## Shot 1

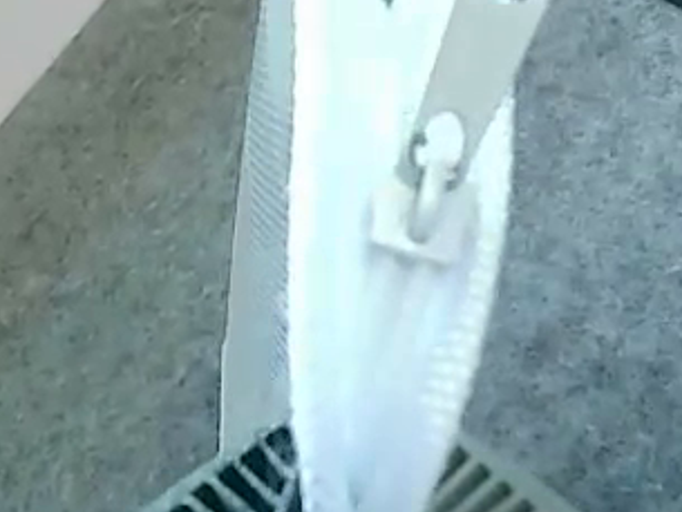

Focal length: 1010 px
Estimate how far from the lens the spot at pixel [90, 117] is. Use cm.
Around 43.4 cm.

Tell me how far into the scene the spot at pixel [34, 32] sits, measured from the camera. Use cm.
Around 45.8 cm.

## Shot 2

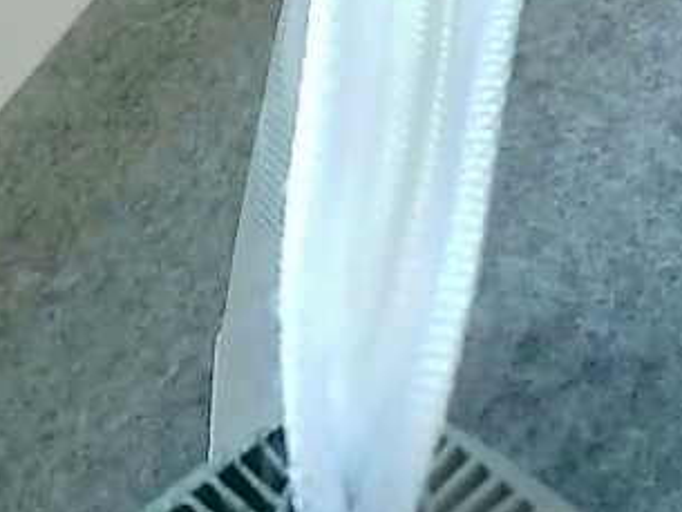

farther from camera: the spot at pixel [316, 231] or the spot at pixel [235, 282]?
The spot at pixel [235, 282].

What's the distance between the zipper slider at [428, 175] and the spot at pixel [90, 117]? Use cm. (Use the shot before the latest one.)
Around 34.8 cm.

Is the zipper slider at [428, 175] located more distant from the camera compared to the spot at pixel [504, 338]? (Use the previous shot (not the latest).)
No.

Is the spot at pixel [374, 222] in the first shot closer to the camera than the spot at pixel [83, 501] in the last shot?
Yes.

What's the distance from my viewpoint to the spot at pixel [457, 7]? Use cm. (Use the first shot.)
Around 10.9 cm.

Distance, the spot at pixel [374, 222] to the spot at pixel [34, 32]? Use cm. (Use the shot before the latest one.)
Around 38.8 cm.

